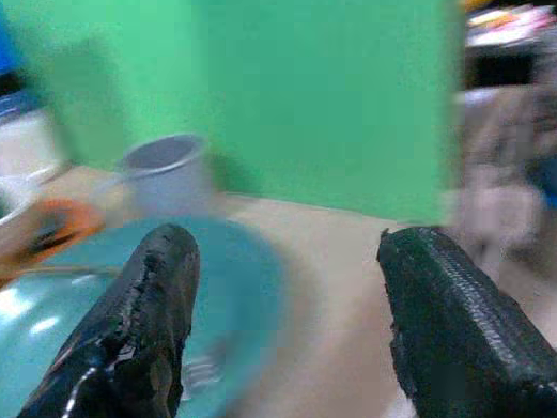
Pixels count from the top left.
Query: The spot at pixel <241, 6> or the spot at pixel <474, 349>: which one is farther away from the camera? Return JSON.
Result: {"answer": "spot at pixel <241, 6>"}
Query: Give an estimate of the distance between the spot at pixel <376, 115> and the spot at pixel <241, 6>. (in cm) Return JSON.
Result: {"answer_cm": 14.8}
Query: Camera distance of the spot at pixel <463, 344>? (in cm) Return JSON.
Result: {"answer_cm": 6.6}
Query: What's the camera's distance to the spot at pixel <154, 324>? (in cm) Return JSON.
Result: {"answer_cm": 6.8}
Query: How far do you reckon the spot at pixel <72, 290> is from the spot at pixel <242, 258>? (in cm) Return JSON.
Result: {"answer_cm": 14.2}
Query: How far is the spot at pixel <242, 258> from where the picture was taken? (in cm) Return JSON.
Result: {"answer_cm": 33.1}
